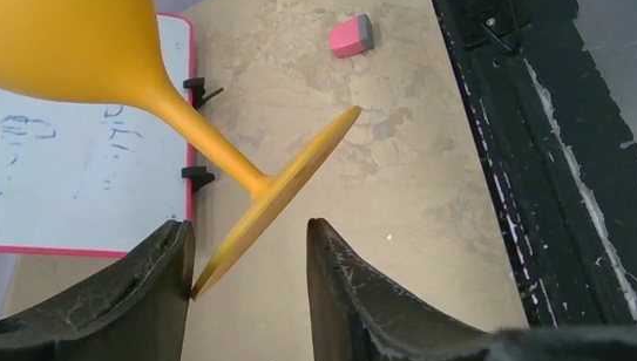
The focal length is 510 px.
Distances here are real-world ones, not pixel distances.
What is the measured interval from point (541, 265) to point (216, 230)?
1.136ft

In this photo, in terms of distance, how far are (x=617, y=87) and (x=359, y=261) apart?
423 mm

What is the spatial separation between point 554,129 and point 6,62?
0.43 m

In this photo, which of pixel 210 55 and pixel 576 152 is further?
pixel 210 55

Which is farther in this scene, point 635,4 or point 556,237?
point 635,4

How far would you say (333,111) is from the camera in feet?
1.95

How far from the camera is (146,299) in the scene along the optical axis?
0.290 ft

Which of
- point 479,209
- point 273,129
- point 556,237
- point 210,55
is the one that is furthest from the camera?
point 210,55

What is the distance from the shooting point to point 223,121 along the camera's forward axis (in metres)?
0.68

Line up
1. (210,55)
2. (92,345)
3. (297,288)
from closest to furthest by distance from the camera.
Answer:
(92,345) → (297,288) → (210,55)

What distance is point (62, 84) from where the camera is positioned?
0.14 m

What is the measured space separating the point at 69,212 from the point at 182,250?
47.0cm

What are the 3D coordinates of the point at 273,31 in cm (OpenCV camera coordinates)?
(-6.6, -21.8, 71.9)

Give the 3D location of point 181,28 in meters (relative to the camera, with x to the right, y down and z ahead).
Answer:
(-0.214, -0.237, 0.757)

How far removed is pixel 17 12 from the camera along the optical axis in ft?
0.42

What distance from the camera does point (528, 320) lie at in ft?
1.33

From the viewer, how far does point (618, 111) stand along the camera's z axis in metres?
0.43

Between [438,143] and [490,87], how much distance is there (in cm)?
7.5

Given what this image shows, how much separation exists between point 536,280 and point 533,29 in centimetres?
24.8

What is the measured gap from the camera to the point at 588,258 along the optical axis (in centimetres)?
40.1

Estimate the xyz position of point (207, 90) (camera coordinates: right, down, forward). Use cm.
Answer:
(-16.6, -13.3, 73.0)

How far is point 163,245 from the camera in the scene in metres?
0.12

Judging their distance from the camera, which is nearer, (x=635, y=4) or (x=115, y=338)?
(x=115, y=338)
